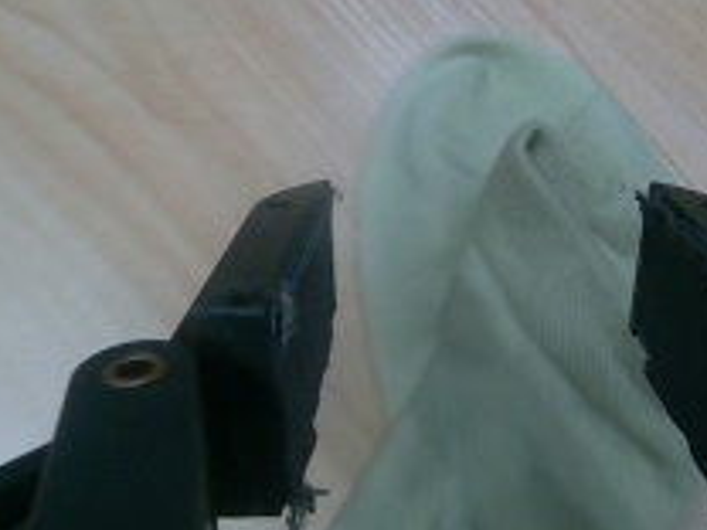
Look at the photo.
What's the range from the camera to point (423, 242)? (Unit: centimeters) Looking through the camera, point (423, 242) is about 16 centimeters away.
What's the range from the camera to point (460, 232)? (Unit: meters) The camera is separated from point (460, 232) by 0.16 meters.
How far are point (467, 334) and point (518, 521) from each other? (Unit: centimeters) The distance from point (467, 334) to point (518, 521) is 4 centimeters.
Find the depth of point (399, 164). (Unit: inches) The distance between the lens and point (399, 164) is 7 inches.
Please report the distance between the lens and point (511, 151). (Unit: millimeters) Relative to the camera, point (511, 151) sits at a depth of 151 millimeters.
